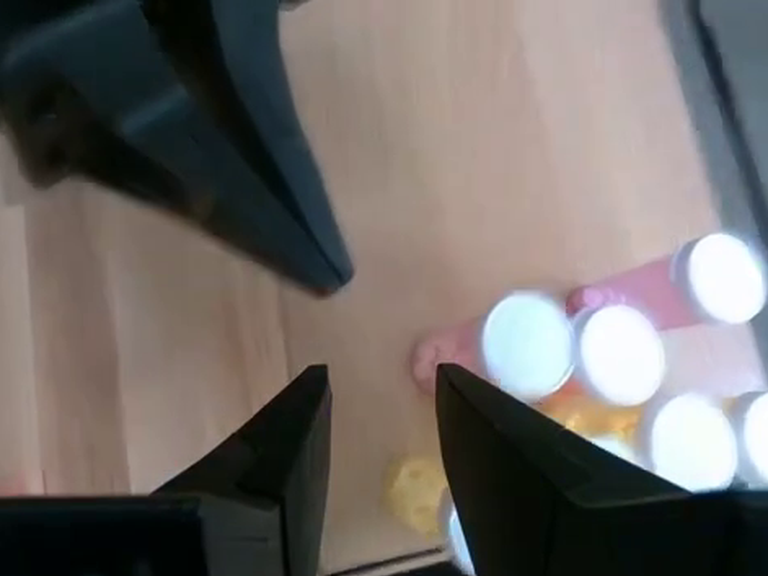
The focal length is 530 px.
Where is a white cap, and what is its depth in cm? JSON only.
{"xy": [529, 333], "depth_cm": 13.4}
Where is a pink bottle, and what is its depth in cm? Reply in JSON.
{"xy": [698, 286], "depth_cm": 14.6}
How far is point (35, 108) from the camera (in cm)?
10.2
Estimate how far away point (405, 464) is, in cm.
17.7
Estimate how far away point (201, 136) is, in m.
0.112
